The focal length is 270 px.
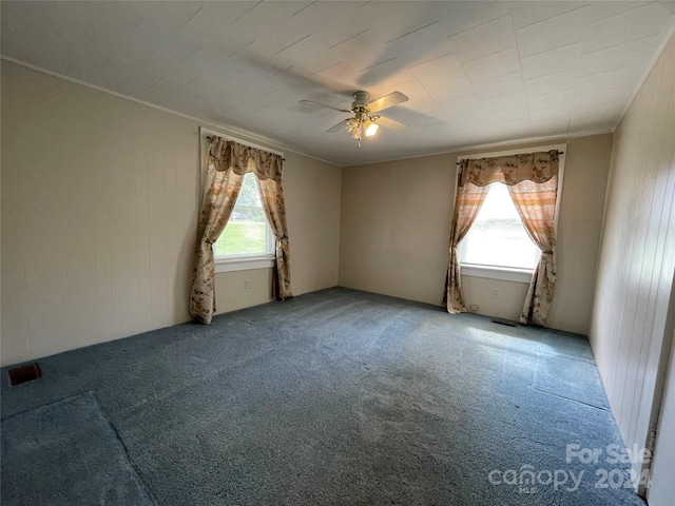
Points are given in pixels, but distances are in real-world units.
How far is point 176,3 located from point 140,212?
202 cm

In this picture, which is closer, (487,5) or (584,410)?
(487,5)

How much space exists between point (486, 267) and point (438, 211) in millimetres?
1073

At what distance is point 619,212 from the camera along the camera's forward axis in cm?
239

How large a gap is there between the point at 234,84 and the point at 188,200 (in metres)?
1.48

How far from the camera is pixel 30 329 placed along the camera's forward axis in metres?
2.24

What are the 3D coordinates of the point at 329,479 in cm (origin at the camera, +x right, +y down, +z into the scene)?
(-4, 111, 133)

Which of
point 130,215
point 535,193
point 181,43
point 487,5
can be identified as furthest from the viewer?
point 535,193

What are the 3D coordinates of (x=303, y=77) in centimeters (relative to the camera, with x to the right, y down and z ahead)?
(-27, -138, 212)

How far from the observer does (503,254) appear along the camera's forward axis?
3.72 m

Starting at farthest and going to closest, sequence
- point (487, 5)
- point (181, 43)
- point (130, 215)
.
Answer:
point (130, 215), point (181, 43), point (487, 5)

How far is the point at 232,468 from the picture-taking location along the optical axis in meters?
1.37

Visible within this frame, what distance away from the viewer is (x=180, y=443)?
4.98 feet

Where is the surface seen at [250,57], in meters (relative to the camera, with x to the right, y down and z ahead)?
(-0.61, -1.38, 1.90)

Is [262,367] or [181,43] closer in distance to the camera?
[181,43]

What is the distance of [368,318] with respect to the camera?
3.62 meters

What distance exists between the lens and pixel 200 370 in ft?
7.42

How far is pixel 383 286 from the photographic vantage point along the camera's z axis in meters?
4.89

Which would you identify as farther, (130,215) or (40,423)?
(130,215)

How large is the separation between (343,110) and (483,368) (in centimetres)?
261

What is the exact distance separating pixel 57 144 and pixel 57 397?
6.62 feet

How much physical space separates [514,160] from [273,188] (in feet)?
10.7

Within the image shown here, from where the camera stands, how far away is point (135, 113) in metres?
2.70
